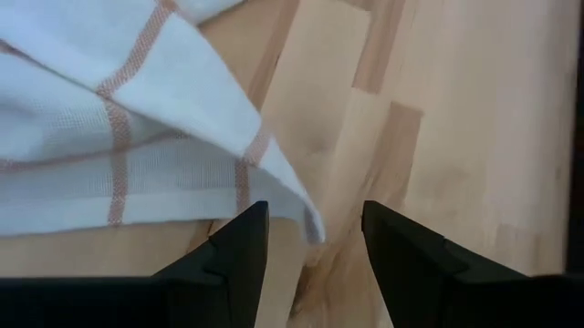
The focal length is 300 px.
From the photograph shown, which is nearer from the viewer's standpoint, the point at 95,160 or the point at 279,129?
the point at 95,160

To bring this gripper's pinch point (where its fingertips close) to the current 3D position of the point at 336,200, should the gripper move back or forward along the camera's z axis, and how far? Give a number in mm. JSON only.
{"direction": "forward", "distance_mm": 49}

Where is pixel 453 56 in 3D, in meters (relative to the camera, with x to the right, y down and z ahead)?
(0.108, -0.072, 0.193)

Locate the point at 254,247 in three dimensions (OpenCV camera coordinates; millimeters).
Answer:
(-9, 21, 77)

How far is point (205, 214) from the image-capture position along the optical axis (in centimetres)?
14.1

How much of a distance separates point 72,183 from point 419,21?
0.22 meters

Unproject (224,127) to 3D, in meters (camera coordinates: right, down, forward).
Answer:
(-0.028, -0.016, 0.127)

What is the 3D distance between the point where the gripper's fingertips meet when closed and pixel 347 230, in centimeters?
5.3

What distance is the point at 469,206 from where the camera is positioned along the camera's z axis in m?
0.17

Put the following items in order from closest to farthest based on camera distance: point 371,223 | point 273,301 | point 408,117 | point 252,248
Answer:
point 252,248, point 371,223, point 273,301, point 408,117

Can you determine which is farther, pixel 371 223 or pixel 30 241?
pixel 30 241

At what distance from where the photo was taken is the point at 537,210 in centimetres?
17.6

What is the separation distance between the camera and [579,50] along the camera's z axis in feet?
0.69

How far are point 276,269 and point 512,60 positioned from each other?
8.22 inches

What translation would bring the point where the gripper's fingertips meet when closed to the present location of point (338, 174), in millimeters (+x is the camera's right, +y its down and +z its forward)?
(17, -13, 52)

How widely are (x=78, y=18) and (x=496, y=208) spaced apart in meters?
0.23

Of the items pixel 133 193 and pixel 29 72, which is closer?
pixel 29 72

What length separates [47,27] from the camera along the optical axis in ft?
0.38

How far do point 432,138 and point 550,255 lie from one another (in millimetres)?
97

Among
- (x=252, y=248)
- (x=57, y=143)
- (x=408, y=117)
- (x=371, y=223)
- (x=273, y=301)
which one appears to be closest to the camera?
(x=252, y=248)

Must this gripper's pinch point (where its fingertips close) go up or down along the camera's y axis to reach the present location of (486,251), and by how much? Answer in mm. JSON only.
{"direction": "down", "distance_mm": 31}

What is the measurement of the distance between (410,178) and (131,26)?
0.16 m

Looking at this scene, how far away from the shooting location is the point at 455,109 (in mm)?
184

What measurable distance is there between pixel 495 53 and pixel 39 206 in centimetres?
27.6

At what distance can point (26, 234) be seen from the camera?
12.9 cm

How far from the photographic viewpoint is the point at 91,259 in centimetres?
13.3

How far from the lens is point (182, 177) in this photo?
0.462ft
